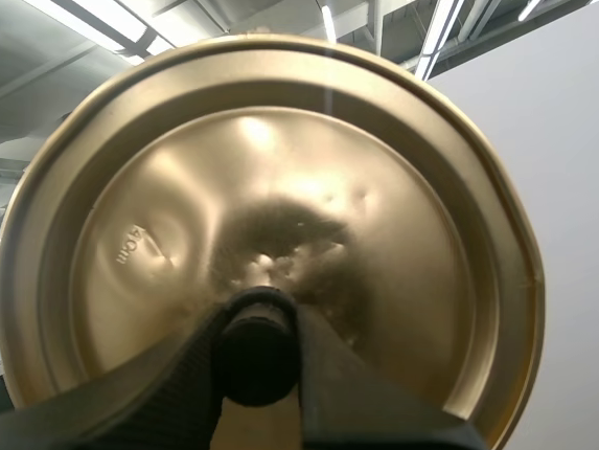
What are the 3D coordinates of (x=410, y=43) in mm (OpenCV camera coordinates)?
(1226, -2011, 4442)

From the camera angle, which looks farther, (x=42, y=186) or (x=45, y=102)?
(x=45, y=102)

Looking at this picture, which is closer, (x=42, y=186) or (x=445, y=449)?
(x=445, y=449)

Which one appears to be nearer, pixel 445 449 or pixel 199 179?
pixel 445 449

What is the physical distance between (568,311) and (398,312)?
40.5 cm

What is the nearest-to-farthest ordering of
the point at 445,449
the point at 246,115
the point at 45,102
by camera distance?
the point at 445,449
the point at 246,115
the point at 45,102

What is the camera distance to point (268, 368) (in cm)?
11.1

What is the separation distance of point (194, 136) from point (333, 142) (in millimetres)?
46

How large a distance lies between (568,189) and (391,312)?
1.304 ft

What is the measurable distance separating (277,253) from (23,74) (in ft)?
11.95

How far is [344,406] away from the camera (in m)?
0.06

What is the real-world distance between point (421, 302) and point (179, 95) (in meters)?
0.10

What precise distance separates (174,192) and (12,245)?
2.07 inches

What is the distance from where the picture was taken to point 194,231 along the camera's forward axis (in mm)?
135

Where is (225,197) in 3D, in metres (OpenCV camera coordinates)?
(-0.024, -0.009, 0.134)

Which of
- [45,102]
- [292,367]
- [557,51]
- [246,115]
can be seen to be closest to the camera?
[292,367]

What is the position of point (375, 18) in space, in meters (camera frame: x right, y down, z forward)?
(0.718, -1.949, 3.779)

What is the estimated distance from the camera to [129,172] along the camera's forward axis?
13.5 cm

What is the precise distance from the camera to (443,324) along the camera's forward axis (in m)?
0.14

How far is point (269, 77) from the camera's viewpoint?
0.415 feet

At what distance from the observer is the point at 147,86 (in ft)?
0.41

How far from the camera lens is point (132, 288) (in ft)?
0.45

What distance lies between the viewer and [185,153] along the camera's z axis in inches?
5.29
